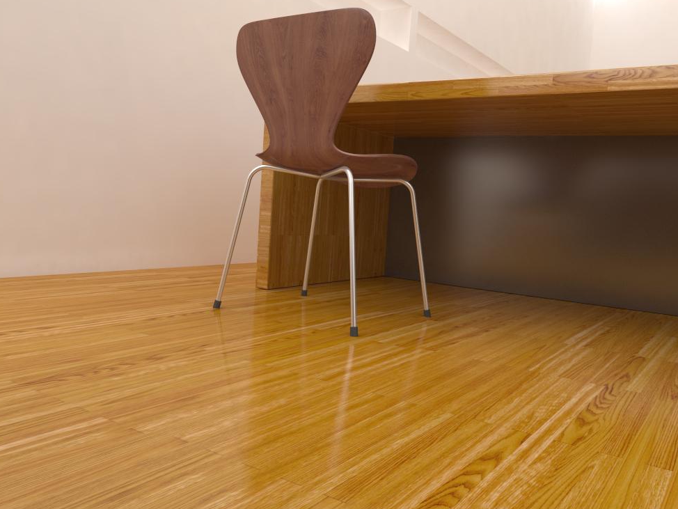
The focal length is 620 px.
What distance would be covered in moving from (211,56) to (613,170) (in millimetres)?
1520

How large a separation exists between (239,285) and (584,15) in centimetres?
639

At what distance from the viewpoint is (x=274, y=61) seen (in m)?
1.42

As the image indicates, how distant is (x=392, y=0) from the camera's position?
11.7ft

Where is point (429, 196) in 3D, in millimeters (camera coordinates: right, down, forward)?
(347, -223, 2383)

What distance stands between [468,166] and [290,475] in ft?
6.02

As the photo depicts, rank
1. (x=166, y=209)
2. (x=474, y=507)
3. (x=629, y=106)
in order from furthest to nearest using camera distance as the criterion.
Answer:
(x=166, y=209) > (x=629, y=106) > (x=474, y=507)

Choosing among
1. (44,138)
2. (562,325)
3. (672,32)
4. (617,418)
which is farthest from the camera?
(672,32)

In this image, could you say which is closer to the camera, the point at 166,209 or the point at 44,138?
the point at 44,138

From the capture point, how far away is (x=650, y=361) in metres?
1.26

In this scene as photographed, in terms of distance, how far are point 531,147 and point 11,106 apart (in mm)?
1661

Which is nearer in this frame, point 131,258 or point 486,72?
point 131,258

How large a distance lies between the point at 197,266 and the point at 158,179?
0.38 m

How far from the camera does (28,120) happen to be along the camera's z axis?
182 centimetres

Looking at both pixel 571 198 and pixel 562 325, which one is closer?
pixel 562 325

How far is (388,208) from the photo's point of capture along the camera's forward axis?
97.8 inches

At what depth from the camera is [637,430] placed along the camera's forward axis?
831mm

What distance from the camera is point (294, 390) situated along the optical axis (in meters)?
0.91

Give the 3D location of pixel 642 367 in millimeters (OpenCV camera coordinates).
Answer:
(589, 220, 1198)

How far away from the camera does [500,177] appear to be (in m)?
2.22

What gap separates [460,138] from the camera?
7.56 ft

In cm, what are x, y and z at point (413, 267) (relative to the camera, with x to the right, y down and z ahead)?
(29, 5, 243)

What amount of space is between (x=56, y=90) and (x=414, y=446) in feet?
5.48
